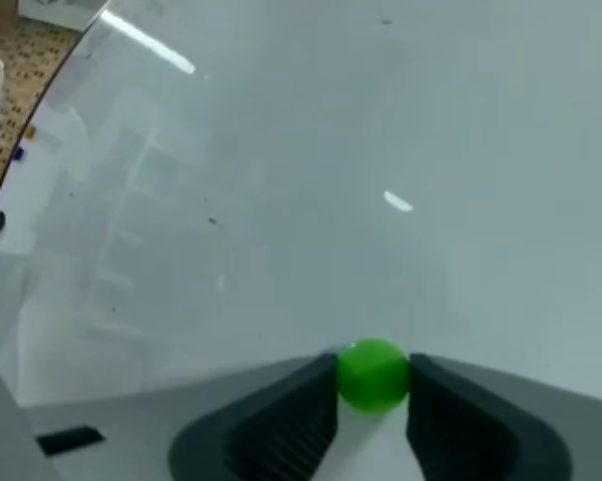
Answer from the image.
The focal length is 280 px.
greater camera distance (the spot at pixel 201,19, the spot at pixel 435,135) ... the spot at pixel 201,19
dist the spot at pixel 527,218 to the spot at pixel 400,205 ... 5.7 cm
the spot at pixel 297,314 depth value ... 12.5 cm
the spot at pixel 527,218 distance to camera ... 9.2 cm
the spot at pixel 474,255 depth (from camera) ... 9.9 cm
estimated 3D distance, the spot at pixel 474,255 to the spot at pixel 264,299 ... 9.5 cm
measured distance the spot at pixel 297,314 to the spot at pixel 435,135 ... 10.5 cm
